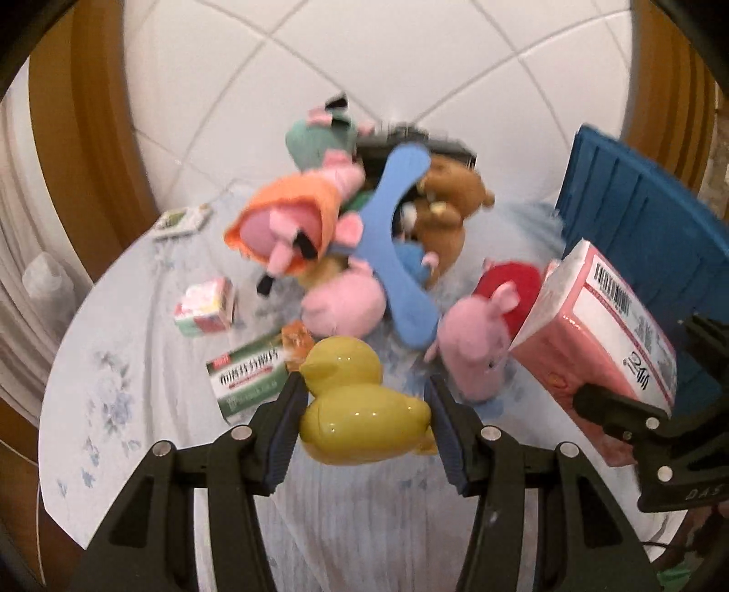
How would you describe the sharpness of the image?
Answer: Somewhat soft and slightly blurred.
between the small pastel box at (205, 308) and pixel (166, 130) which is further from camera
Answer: pixel (166, 130)
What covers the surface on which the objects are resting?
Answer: The surface is covered by a pale cloth with a blue floral pattern.
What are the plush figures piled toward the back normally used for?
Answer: They are normally used as toys for play or comfort.
